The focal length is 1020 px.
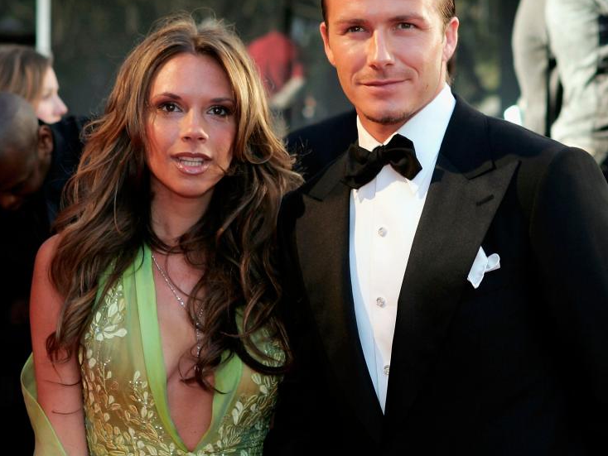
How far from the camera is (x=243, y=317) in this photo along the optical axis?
2691mm

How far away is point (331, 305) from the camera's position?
2.30 m

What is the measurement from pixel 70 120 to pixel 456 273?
1603 millimetres

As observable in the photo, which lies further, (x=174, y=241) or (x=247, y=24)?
(x=247, y=24)

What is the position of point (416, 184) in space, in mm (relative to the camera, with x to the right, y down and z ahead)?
(251, -98, 2286)

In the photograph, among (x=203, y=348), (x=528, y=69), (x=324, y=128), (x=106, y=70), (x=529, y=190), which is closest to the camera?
(x=529, y=190)

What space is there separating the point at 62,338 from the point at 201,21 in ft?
20.6

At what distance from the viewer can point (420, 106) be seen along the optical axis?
228 cm

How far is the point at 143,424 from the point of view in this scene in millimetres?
2663

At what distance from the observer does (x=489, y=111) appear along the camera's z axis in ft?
29.7

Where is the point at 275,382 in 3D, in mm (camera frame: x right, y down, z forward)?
(-75, 410, 2721)

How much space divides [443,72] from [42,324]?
1.20 meters

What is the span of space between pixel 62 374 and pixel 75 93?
6426 millimetres

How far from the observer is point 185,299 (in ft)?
8.99

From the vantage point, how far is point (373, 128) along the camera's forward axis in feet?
7.66

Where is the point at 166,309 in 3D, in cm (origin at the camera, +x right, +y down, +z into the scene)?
(-36, 22, 272)

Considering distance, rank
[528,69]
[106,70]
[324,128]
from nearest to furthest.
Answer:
[324,128] < [528,69] < [106,70]

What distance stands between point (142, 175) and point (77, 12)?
20.5 ft

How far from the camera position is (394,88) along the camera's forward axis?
2.20m

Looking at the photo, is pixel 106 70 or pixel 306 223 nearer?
pixel 306 223

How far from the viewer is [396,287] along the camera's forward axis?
2217 mm

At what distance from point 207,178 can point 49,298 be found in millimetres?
508

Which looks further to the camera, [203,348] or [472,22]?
[472,22]
